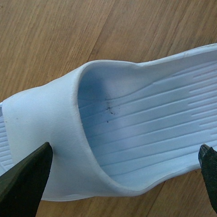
the blue slipper located at (143, 121) approach depth from fingertips (meters) ... 0.04
the blue slipper located at (143, 121) left/right from fingers (meters; positive means right) ... 0.02
